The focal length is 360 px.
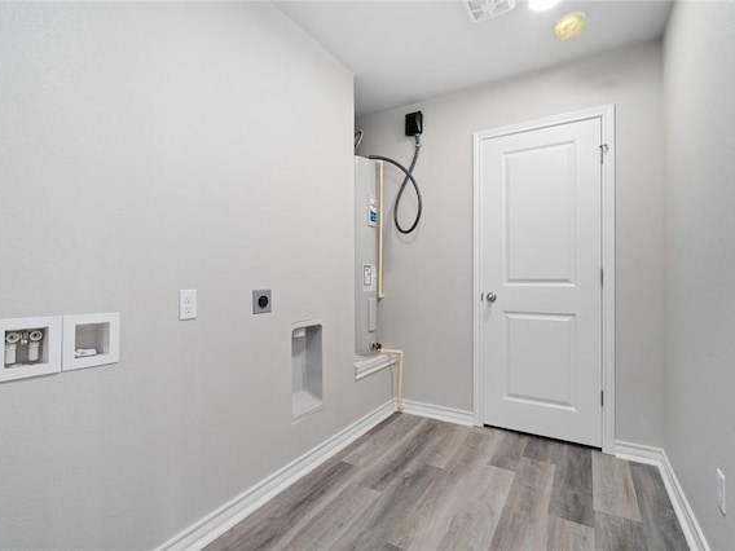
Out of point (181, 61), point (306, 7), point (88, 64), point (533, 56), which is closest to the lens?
point (88, 64)

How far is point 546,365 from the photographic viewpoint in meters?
2.38

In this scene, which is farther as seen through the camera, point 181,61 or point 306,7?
point 306,7

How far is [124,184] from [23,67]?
0.38 m

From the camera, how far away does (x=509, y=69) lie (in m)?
2.41

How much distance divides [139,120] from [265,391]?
4.22ft

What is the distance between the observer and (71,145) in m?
1.14

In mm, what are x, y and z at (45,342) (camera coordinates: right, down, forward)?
(-969, 201, 1097)

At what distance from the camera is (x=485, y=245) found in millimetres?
2587

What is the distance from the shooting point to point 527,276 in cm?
245

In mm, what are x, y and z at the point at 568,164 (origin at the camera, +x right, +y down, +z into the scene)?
(1319, -724, 2311)

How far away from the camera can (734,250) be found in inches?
43.5

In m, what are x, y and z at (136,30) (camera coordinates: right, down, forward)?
(-0.83, -0.89, 1.31)

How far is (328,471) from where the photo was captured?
2034 millimetres

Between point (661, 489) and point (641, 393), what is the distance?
1.67 ft

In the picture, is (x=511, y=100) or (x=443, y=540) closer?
(x=443, y=540)

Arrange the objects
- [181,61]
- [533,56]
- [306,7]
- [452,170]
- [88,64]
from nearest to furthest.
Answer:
[88,64] → [181,61] → [306,7] → [533,56] → [452,170]

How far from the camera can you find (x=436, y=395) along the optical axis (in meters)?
2.80

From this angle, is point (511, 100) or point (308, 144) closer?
point (308, 144)

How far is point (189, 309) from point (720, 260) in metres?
1.98

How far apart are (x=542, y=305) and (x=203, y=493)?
219 cm

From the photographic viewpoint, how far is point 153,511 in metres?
1.35

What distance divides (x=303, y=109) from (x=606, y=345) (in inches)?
91.3
